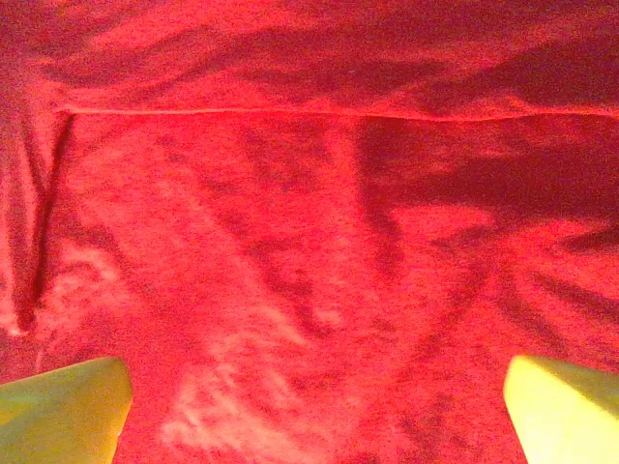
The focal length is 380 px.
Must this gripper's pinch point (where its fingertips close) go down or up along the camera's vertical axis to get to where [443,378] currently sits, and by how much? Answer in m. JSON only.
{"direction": "down", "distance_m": 0.023}

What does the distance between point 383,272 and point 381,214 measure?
2.4 cm

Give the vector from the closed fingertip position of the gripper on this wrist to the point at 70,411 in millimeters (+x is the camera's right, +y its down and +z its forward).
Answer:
(-48, 0, -20)

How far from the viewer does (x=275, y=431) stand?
0.595ft

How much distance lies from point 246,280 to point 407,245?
7.7cm

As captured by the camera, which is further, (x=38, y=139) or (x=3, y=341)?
(x=3, y=341)

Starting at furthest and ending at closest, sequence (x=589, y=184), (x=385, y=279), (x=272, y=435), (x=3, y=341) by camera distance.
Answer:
(x=3, y=341) → (x=272, y=435) → (x=385, y=279) → (x=589, y=184)

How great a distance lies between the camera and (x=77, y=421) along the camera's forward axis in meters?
0.075

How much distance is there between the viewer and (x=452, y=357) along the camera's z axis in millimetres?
149

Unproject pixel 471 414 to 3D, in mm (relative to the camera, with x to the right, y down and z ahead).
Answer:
(64, 71, 149)

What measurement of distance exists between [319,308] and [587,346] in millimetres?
100

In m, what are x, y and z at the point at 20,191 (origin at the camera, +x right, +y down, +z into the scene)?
(-0.172, -0.026, 0.223)

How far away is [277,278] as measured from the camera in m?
0.172

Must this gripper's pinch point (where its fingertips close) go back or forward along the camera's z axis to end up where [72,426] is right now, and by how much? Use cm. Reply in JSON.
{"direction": "back", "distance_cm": 2.0}

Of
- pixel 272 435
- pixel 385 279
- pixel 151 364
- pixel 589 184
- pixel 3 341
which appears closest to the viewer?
pixel 589 184

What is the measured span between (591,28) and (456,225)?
0.076 m

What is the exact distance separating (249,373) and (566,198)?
153 millimetres

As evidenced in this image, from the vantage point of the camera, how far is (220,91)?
169mm

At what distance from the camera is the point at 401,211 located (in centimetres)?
14.9

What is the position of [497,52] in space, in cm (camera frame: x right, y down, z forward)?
(6.5, -6.4, 13.1)

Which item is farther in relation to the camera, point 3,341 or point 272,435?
point 3,341

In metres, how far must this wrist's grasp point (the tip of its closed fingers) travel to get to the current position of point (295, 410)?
0.096

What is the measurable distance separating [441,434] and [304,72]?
159 mm

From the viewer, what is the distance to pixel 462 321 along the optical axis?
0.146 m

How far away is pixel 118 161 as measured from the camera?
0.199 m

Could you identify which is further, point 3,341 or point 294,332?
point 3,341

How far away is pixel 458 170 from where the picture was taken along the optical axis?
0.140 m
